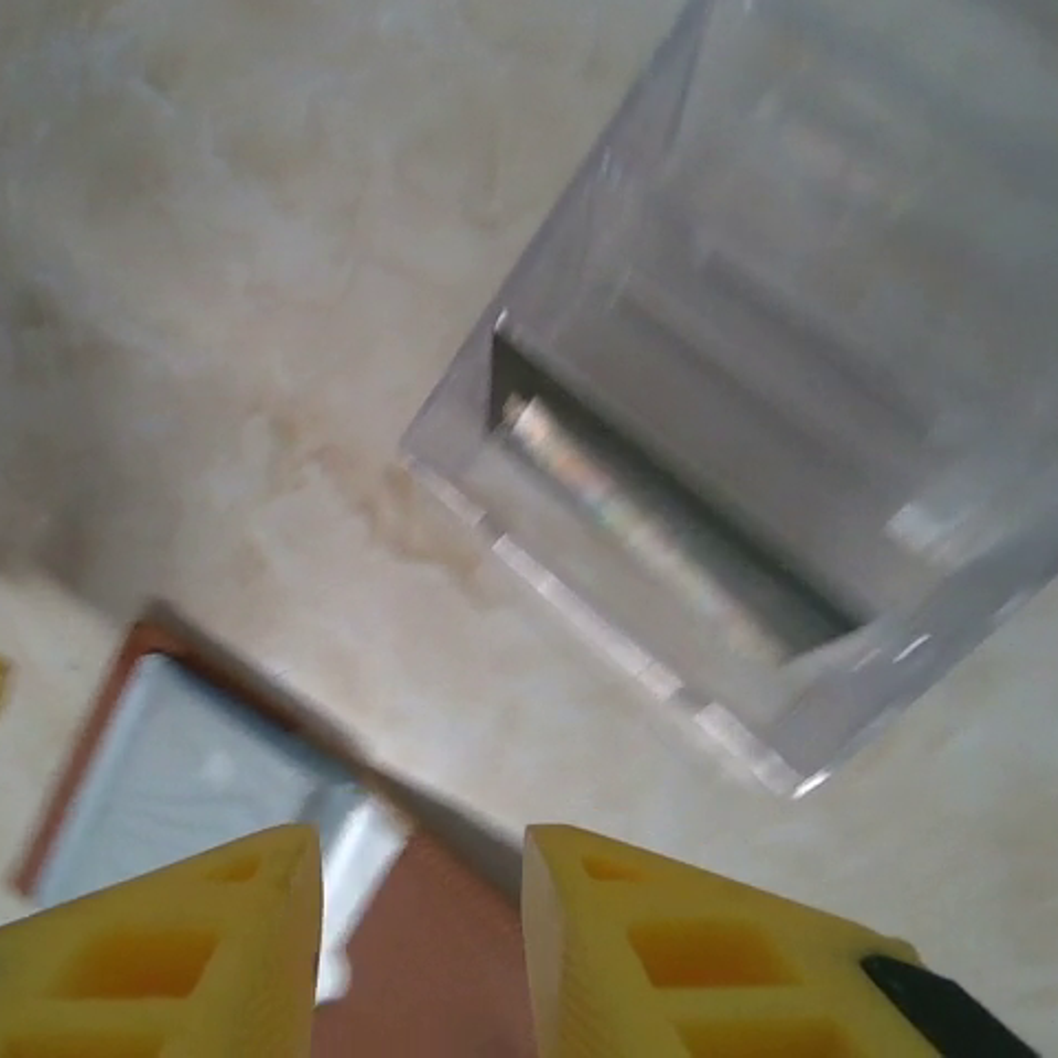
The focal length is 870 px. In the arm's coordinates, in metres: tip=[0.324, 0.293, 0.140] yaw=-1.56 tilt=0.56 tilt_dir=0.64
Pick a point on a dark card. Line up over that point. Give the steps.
Dark card: at (660, 508)
Going straight down, the gripper lands at: (598, 680)
Offset right in the picture ≈ 0.015 m
Offset up in the picture ≈ 0.043 m
Picture right, in the arm's axes = (cos(yaw), sin(yaw)) = (cos(-1.56), sin(-1.56)) = (0.011, -1.000)
Picture up, in the arm's axes = (-sin(yaw), cos(yaw)) = (1.000, 0.011)
Move = offset right × picture right + offset up × picture up = 0.015 × (0.011, -1.000) + 0.043 × (1.000, 0.011) = (0.043, -0.015) m
New position = tip + move = (0.324, 0.293) + (0.043, -0.015) = (0.367, 0.278) m
Distance to move = √(0.043² + (-0.015)²) = 0.046 m
Lined up to begin with (within 0.02 m)? 0.046 ≥ 0.02, so no
